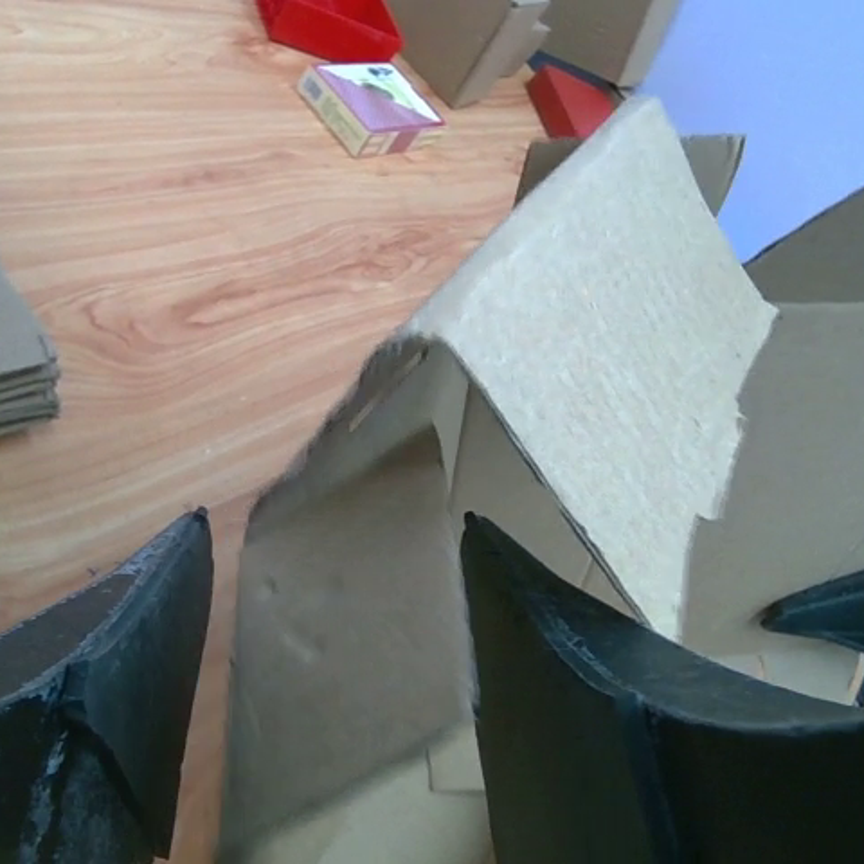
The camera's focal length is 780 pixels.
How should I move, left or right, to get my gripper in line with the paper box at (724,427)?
right
